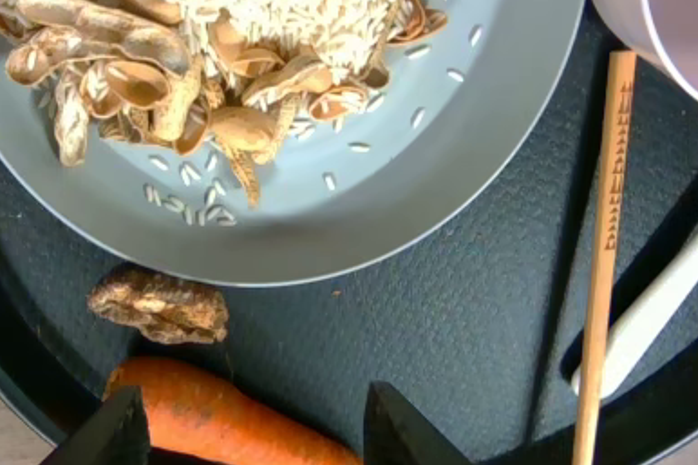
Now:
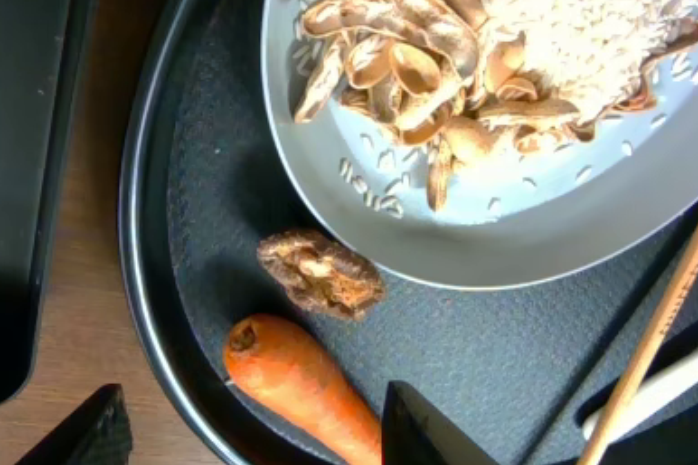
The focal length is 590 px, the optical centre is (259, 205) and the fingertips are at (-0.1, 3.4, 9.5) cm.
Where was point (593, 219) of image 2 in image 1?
[455, 156]
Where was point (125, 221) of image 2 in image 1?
out of view
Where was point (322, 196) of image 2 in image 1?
[137, 228]
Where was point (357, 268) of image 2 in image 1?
[188, 294]
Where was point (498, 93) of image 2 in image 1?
[244, 72]
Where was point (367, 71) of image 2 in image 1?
[111, 97]
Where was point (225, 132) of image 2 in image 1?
[18, 196]
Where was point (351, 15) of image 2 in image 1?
[55, 52]
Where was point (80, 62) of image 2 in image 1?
out of view
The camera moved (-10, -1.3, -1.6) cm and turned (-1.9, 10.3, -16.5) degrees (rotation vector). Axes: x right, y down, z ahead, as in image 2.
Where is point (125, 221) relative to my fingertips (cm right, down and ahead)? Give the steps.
In image 1: out of view, so can't triangulate
Depth ≈ 19.2 cm
Right of the camera = (x - centre x) · depth / focal length = (125 - 259) · 19.2 / 590 = -4.4 cm
Down from the camera = (y - centre y) · depth / focal length = (221 - 205) · 19.2 / 590 = 0.5 cm
Offset = (right, down, depth) - fingertips = (-4.4, 0.5, 19.2) - (-0.1, 3.4, 9.5) = (-4.3, -2.9, 9.7) cm
Between the fingers? no
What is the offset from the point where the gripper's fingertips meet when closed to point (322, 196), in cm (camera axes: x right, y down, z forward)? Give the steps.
In image 1: (137, 228)
Lens distortion: small
With the camera's turn undone = (137, 228) rotated by (1.9, -10.3, 16.5) degrees = (24, 156)
Shift in x = 24 - 322 = -298 px
Pixels from centre = 24 - 259 = -235 px
Depth = (focal length · move right - pixels from centre · move ahead) / shift = (590 · (-10) - (-235) · (-1.6)) / (-298) = (-5900 - 376) / (-298) = -6276 / (-298) = 21.1 cm
Right of the camera = (x - centre x) · depth / focal length = (322 - 259) · 21.1 / 590 = 2.3 cm
Down from the camera = (y - centre y) · depth / focal length = (196 - 205) · 21.1 / 590 = -0.3 cm
Offset = (right, down, depth) - fingertips = (2.3, -0.3, 21.1) - (-0.1, 3.4, 9.5) = (2.4, -3.7, 11.6) cm
Between the fingers? no
